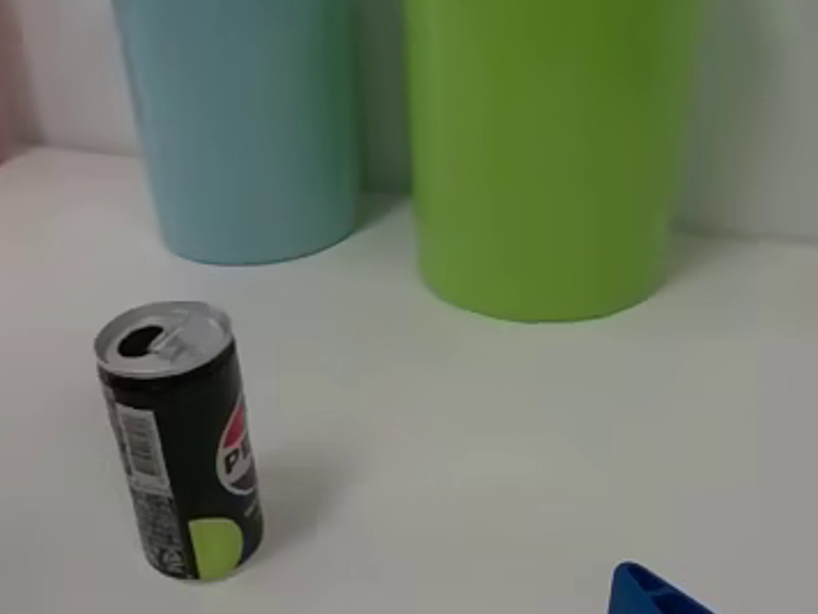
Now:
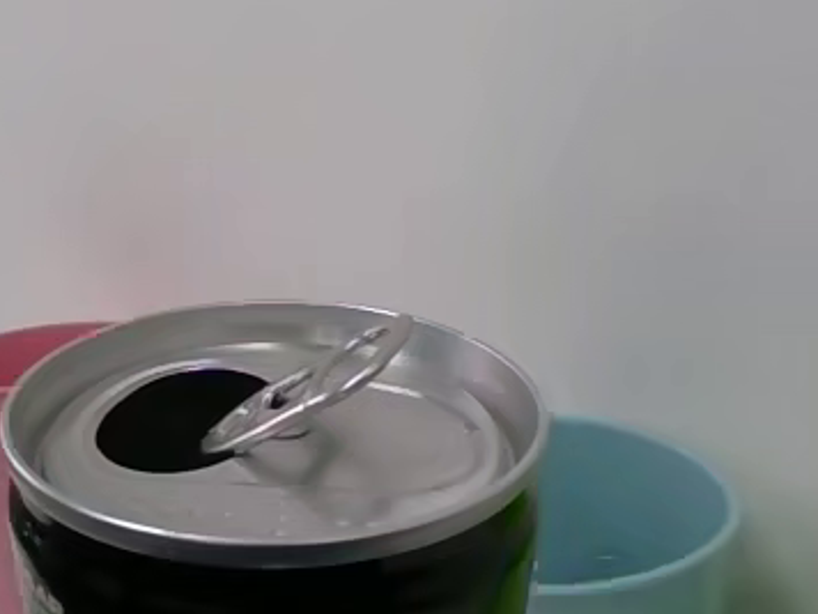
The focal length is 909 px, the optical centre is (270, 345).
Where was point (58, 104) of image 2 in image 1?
out of view
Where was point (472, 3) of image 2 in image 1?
out of view
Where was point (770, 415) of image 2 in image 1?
out of view
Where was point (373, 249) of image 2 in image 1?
out of view
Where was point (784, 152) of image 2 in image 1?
out of view
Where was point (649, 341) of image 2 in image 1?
out of view
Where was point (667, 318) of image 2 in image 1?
out of view
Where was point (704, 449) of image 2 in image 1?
out of view
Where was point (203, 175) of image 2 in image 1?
out of view
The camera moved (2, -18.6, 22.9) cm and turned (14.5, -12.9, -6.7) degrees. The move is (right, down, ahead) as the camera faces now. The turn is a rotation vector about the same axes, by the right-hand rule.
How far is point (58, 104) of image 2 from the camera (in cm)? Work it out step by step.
Same point in image 1: out of view, so can't triangulate
Estimated depth ≈ 69.6 cm
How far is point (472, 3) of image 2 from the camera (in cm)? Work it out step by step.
Same point in image 1: out of view, so can't triangulate
Estimated depth ≈ 42.5 cm
